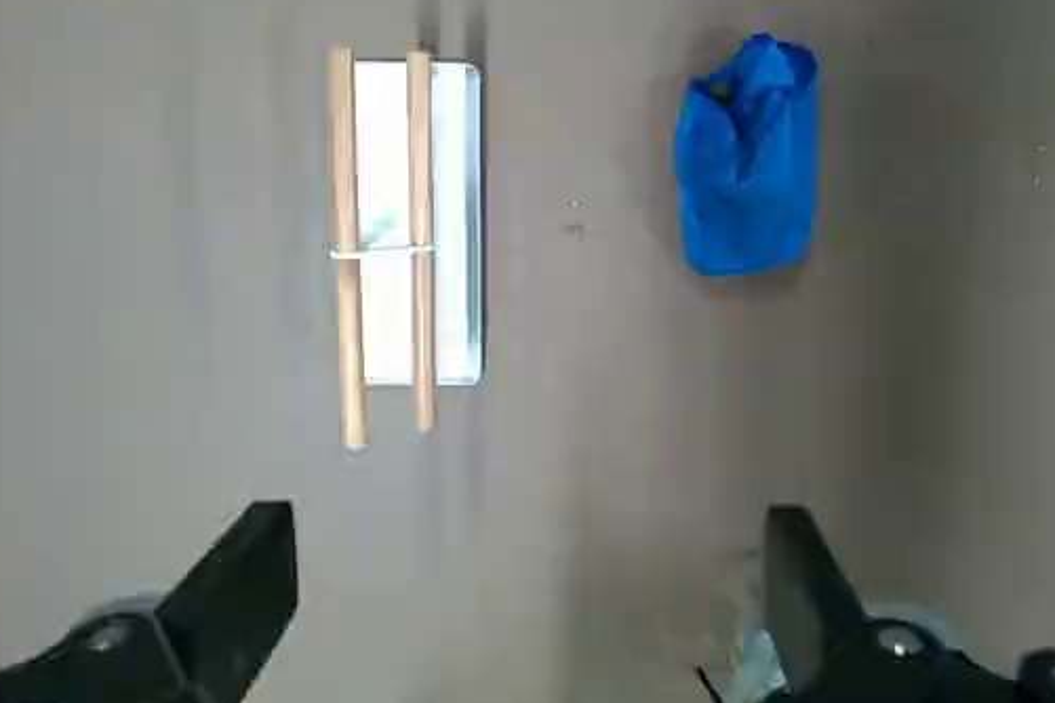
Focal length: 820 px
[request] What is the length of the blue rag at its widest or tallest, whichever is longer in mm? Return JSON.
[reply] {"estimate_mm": 163}
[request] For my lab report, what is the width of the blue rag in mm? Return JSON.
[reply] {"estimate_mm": 99}
